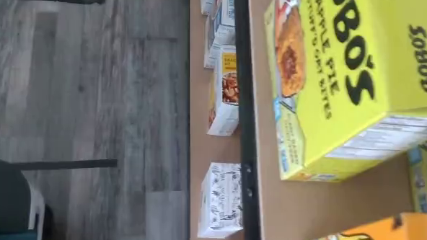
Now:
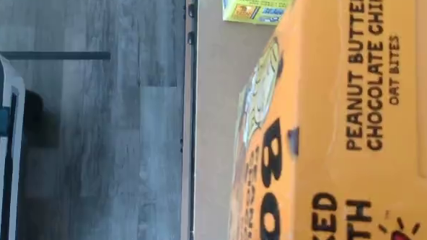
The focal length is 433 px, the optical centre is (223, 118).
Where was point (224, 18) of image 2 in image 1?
[282, 178]
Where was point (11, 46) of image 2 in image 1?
[21, 157]
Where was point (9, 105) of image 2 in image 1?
[33, 227]
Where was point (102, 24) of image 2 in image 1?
[109, 133]
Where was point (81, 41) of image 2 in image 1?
[89, 149]
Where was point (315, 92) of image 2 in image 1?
out of view
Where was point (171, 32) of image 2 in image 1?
[175, 139]
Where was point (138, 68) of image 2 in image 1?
[143, 173]
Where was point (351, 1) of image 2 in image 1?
out of view
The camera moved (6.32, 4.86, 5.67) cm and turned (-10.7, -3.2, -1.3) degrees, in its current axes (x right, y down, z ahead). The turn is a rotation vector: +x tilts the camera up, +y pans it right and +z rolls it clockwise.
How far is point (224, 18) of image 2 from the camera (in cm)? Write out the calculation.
Same point in image 1: (282, 178)
Lens distortion: small
Corrected for the turn = (282, 178) rotated by (10.7, 3.2, 1.3) degrees = (306, 98)
Disparity in x = 306 - 224 = 82 px
Pixels from centre = 306 - 223 = 83 px
Depth = (focal length * move right - pixels from centre * move ahead) / disparity = (433 * 6.32 - 83 * 5.67) / 82 = (2736.56 - 470.61) / 82 = 2265.95 / 82 = 27.6 cm
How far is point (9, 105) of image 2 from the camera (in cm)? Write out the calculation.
Same point in image 1: (33, 227)
Lens distortion: small
Corrected for the turn = (33, 227) rotated by (10.7, 3.2, 1.3) degrees = (65, 139)
Disparity in x = 65 - 9 = 56 px
Pixels from centre = 65 - 223 = -158 px
Depth = (focal length * move right - pixels from centre * move ahead) / disparity = (433 * 6.32 - (-158) * 5.67) / 56 = (2736.56 - (-895.86)) / 56 = 3632.42 / 56 = 64.9 cm
